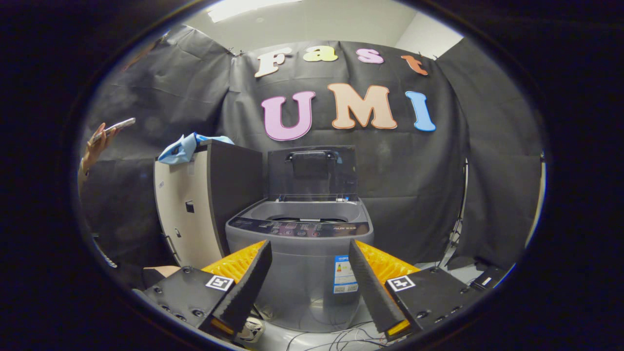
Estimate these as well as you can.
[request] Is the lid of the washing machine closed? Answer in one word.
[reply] No
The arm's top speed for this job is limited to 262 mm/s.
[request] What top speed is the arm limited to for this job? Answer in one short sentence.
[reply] The arm is limited to 262 mm/s.
[request] Let me know the depth of the tall cabinet at <194, 209>. I need it in cm. Answer in a sentence.
[reply] From the look of it, the tall cabinet at <194, 209> is 32.0 centimeters from the camera.
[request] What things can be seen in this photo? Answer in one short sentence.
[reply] There is a washing machine, a cabinet with a blue cloth on top, a dark backdrop with large letters, a hand holding a pale object, and two gripper jaws.
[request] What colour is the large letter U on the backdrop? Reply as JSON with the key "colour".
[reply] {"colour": "pink"}
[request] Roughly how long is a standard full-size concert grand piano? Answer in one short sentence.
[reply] A concert grand piano is about 2.7 metres long.
[request] Estimate the real-world distance between the tall cabinet at <194, 209> and the grey top-loading washing machine at <299, 263>. I need it in cm. Answer in a sentence.
[reply] Measured point to point, the tall cabinet at <194, 209> and the grey top-loading washing machine at <299, 263> are 30.0 centimeters apart.
